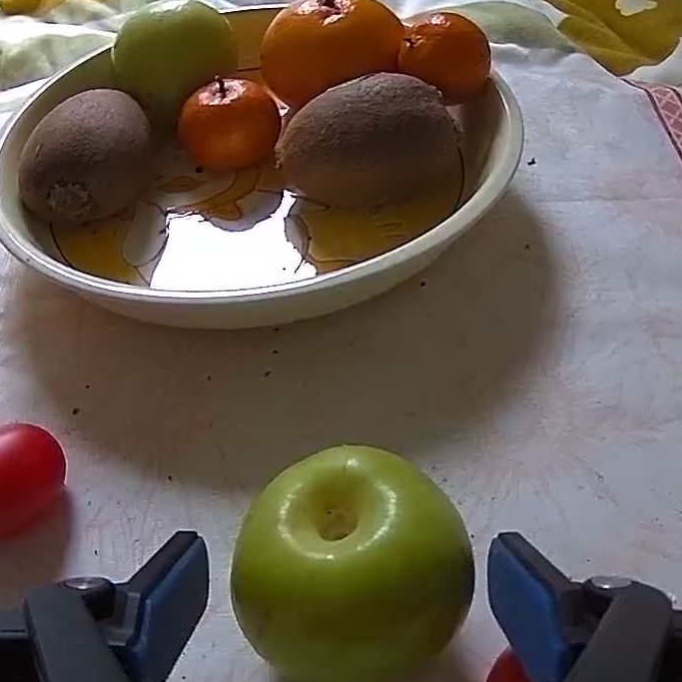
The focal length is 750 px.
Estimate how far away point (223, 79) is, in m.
0.27
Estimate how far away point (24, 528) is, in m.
0.18
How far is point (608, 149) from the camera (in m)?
0.30
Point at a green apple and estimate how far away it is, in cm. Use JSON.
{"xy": [350, 557], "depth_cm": 12.1}
